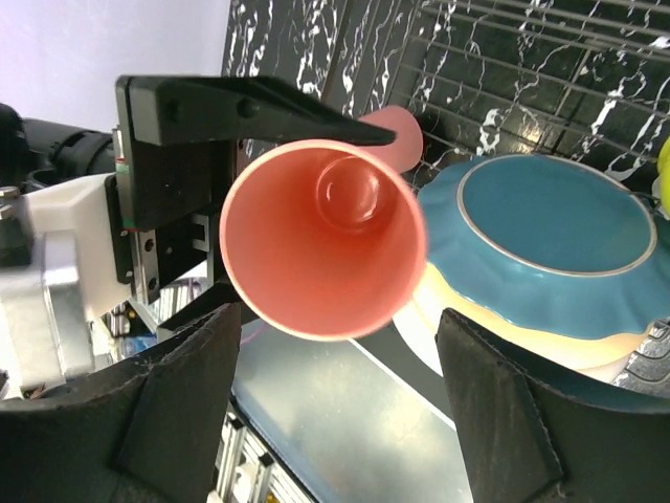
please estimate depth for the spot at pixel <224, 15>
72.3 centimetres
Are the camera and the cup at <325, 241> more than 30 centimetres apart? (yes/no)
no
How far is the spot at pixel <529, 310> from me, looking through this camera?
26.5 centimetres
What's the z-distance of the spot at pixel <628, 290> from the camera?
26.6 centimetres
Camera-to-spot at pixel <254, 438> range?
84.0 centimetres
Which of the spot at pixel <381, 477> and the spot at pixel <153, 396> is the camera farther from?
the spot at pixel <381, 477>
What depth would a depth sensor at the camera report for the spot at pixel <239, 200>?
17.4 centimetres
